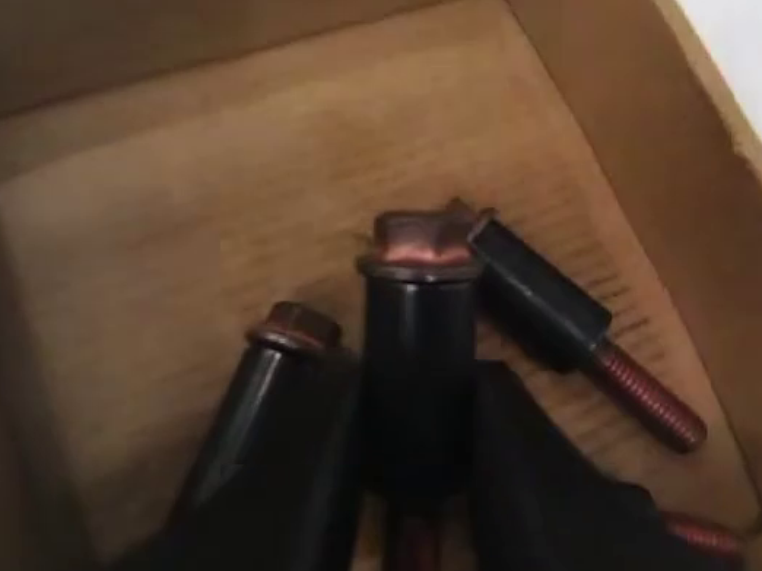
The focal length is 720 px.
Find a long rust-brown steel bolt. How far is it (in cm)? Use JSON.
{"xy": [555, 319], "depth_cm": 14.7}
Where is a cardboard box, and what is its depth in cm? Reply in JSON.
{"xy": [189, 108], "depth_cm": 16.3}
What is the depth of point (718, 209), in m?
0.148
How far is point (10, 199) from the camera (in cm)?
14.8
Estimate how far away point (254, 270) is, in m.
0.153
